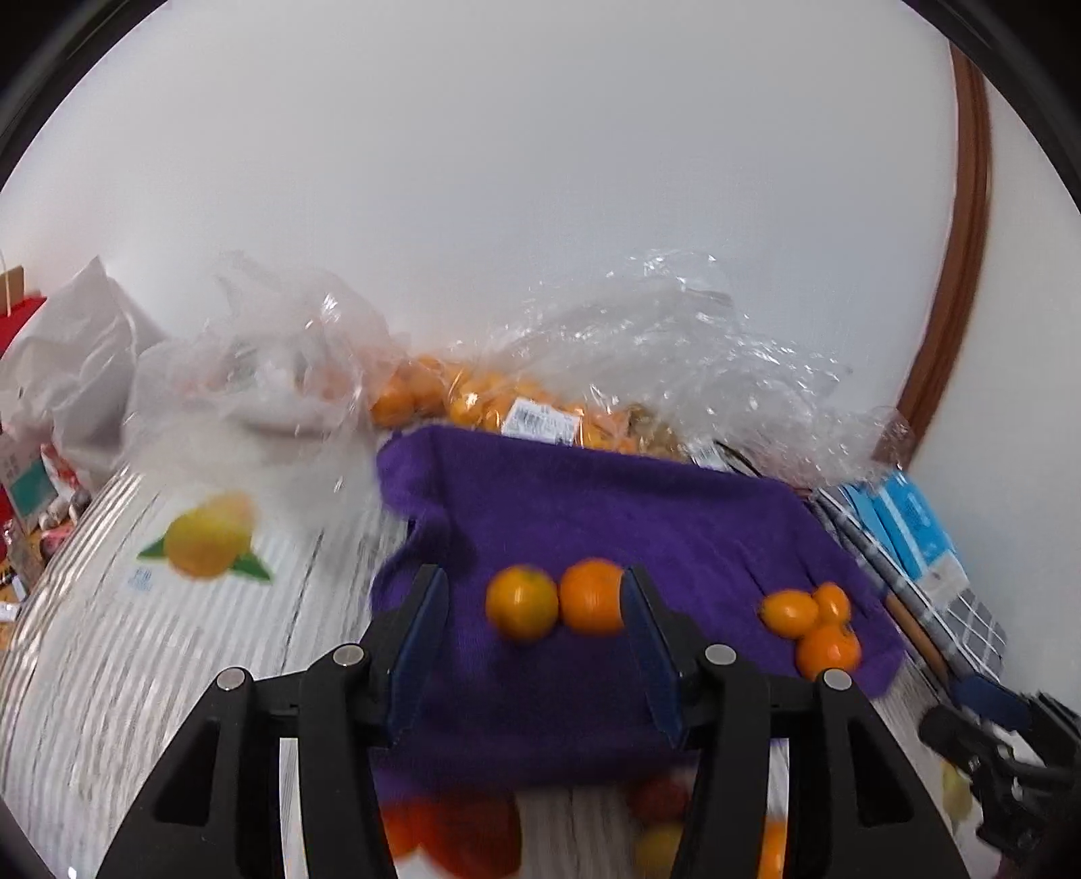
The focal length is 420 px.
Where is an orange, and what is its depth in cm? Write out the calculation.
Position in the image: (523, 599)
Endpoints: (485, 603), (558, 603)
Span in pixels = 558 - 485 = 73 px
True span ≈ 3.3 cm
Distance from the camera = focal length × true span / span in pixels = 420 × 3.3 / 73 = 19.0 cm
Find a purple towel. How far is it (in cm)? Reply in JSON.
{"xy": [557, 709], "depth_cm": 16.2}
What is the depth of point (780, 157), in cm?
30.8
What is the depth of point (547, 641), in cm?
19.1
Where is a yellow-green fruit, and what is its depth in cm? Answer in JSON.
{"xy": [204, 541], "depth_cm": 17.4}
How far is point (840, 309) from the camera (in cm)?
41.8
